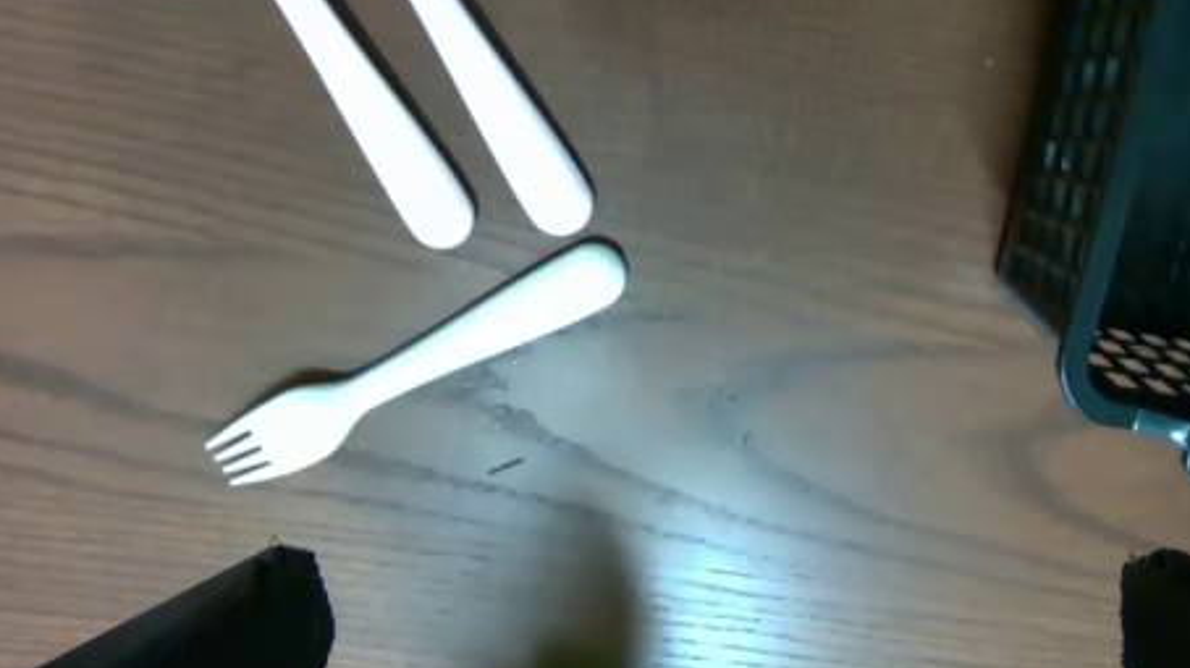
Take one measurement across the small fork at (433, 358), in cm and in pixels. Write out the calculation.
Real size ~ 16.1 cm
Edges: (219, 465), (625, 263)
Size in pixels = sqrt((625 - 219)**2 + (465 - 263)**2) = 453 px
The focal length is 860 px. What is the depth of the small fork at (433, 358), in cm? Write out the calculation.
Distance = focal length * real size / size in pixels = 860 * 16.1 / 453 = 30.6 cm
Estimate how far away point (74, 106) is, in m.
0.270
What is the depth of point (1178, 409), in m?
0.225
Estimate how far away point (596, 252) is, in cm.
28.9
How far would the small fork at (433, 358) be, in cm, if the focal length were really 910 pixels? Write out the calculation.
Distance = focal length * real size / size in pixels = 910 * 16.1 / 453 = 32.3 cm
